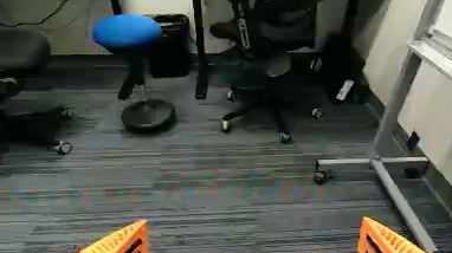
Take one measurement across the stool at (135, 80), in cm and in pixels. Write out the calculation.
Actual span ~ 61.5 cm
Edge pixels: (124, 15), (144, 132)
Apparent span = sqrt((144 - 124)**2 + (132 - 15)**2) = 119 px
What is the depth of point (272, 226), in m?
1.22
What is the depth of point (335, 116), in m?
1.88
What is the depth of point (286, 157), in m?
1.55
